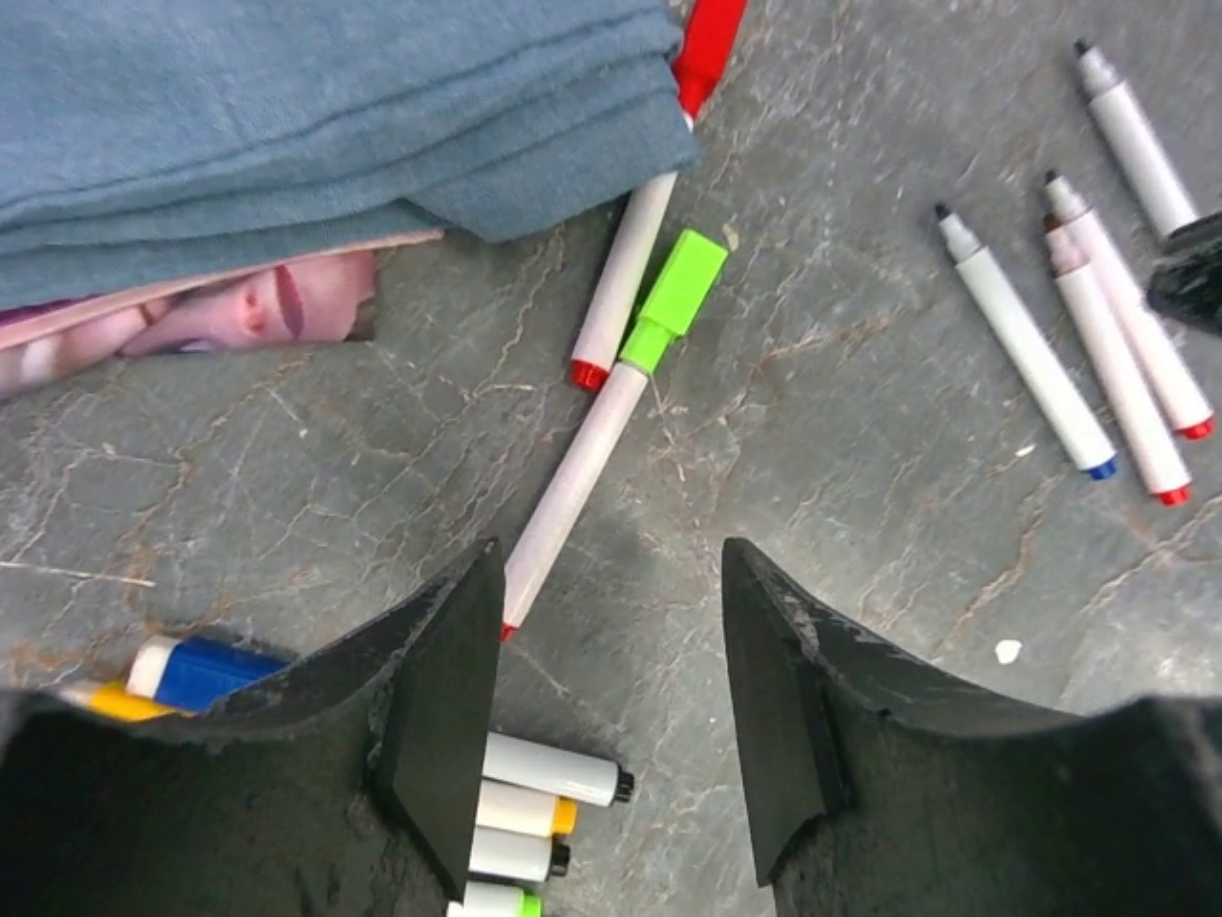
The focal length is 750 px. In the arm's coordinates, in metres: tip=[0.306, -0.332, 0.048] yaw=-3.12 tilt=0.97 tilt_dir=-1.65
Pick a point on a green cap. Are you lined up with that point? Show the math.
Green cap: at (690, 272)
Spot straight below the gripper: (592, 547)
Gap right in the picture ≈ 0.022 m
Gap up in the picture ≈ 0.065 m
Picture right, in the arm's axes = (cos(yaw), sin(yaw)) = (cos(-3.12), sin(-3.12)) = (-1.000, -0.022)
Picture up, in the arm's axes = (-sin(yaw), cos(yaw)) = (0.022, -1.000)
Move = gap right * picture right + gap up * picture up = 0.022 * (-1.000, -0.022) + 0.065 * (0.022, -1.000) = (-0.021, -0.065) m
New position = tip + move = (0.306, -0.332) + (-0.021, -0.065) = (0.285, -0.397) m
Distance to move = sqrt((-0.021)^2 + (-0.065)^2) = 0.068 m
Lined up (within 0.02 m)? 0.068 >= 0.02, so no
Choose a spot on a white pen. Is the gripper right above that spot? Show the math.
White pen: at (995, 295)
Spot straight below the gripper: (592, 547)
Gap right in the picture ≈ 0.107 m
Gap up in the picture ≈ 0.065 m
Picture right, in the arm's axes = (cos(yaw), sin(yaw)) = (cos(-3.12), sin(-3.12)) = (-1.000, -0.022)
Picture up, in the arm's axes = (-sin(yaw), cos(yaw)) = (0.022, -1.000)
Move = gap right * picture right + gap up * picture up = 0.107 * (-1.000, -0.022) + 0.065 * (0.022, -1.000) = (-0.106, -0.067) m
New position = tip + move = (0.306, -0.332) + (-0.106, -0.067) = (0.200, -0.399) m
Distance to move = sqrt((-0.106)^2 + (-0.067)^2) = 0.125 m
Lined up (within 0.02 m)? 0.125 >= 0.02, so no
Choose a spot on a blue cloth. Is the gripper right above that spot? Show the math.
Blue cloth: at (184, 134)
Spot straight below the gripper: (592, 547)
Gap right in the picture ≈ -0.078 m
Gap up in the picture ≈ 0.077 m
Picture right, in the arm's axes = (cos(yaw), sin(yaw)) = (cos(-3.12), sin(-3.12)) = (-1.000, -0.022)
Picture up, in the arm's axes = (-sin(yaw), cos(yaw)) = (0.022, -1.000)
Move = gap right * picture right + gap up * picture up = -0.078 * (-1.000, -0.022) + 0.077 * (0.022, -1.000) = (0.080, -0.075) m
New position = tip + move = (0.306, -0.332) + (0.080, -0.075) = (0.386, -0.407) m
Distance to move = sqrt(0.080^2 + (-0.075)^2) = 0.110 m
Lined up (within 0.02 m)? 0.110 >= 0.02, so no
